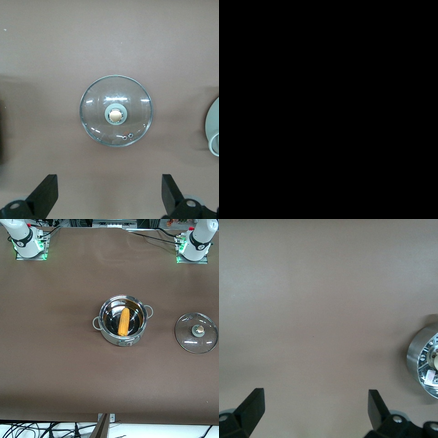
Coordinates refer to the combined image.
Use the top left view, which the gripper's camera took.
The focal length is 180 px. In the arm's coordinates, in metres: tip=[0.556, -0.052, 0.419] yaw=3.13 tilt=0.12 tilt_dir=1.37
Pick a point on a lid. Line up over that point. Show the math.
Lid: at (116, 117)
Where the gripper would land: (120, 105)
Error right in the picture ≈ -0.012 m
Error up in the picture ≈ -0.033 m
Picture right, in the arm's axes = (cos(yaw), sin(yaw)) = (cos(3.13), sin(3.13)) = (-1.000, 0.012)
Picture up, in the arm's axes = (-sin(yaw), cos(yaw)) = (-0.012, -1.000)
Move = error right × picture right + error up × picture up = -0.012 × (-1.000, 0.012) + (-0.033) × (-0.012, -1.000) = (0.012, 0.033) m
Goal = tip + move = (0.556, -0.052) + (0.012, 0.033) = (0.568, -0.019) m
Length of the move = √(0.012² + 0.033²) = 0.035 m
Lined up before the move (within 0.02 m)? 0.035 ≥ 0.02, so no
